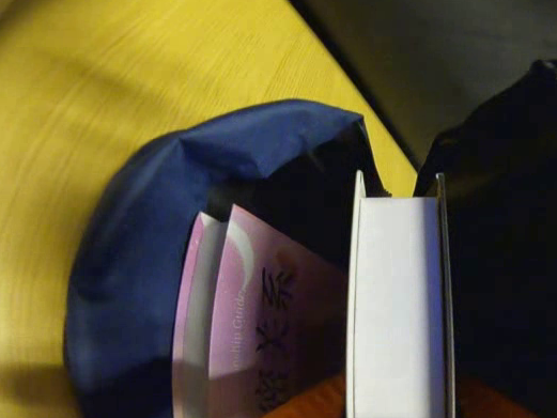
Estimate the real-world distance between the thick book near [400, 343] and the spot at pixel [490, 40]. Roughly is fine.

approx. 340 mm

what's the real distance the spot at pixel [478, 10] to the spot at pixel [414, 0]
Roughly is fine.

approx. 63 mm

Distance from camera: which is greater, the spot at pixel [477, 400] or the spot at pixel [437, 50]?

the spot at pixel [437, 50]

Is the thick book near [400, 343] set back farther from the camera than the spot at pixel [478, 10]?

no

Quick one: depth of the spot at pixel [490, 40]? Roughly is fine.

approx. 261 mm

